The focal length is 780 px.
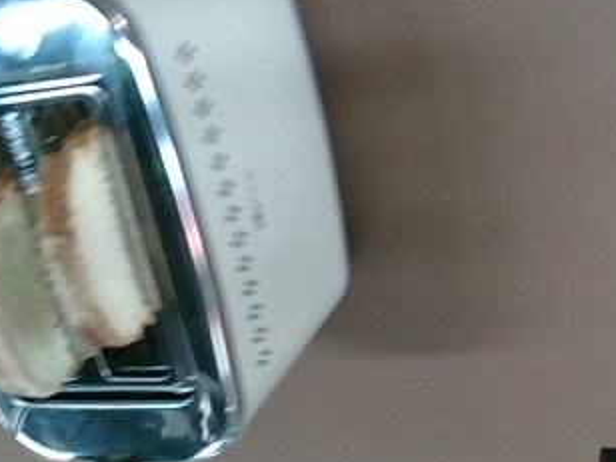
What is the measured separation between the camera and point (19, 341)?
378mm

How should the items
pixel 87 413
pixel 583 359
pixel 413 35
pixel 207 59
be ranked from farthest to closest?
pixel 583 359, pixel 413 35, pixel 87 413, pixel 207 59

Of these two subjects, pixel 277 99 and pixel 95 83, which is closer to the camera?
pixel 95 83

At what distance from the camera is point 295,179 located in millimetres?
445

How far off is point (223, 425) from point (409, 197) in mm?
191

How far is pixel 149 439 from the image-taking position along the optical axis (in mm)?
416

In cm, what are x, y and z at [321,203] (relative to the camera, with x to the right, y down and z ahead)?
(0.9, -1.8, 47.7)

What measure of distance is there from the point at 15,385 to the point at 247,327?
0.106 meters

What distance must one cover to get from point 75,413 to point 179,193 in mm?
145

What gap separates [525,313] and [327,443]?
19.6cm

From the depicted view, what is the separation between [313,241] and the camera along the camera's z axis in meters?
0.466

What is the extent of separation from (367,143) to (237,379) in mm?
184

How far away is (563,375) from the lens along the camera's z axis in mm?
512

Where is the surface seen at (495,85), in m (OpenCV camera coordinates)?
(0.113, -0.089, 0.455)

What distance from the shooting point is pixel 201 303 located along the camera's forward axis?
37.4cm

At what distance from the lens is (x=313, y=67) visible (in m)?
0.495

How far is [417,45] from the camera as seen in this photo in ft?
1.524

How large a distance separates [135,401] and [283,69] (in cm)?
19.3

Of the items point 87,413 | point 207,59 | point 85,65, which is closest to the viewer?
point 85,65

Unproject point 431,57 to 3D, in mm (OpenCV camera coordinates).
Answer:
(75, -107, 464)

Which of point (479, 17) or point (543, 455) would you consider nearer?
point (479, 17)

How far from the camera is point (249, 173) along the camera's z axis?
0.399 m

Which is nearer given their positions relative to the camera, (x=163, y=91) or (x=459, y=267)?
(x=163, y=91)
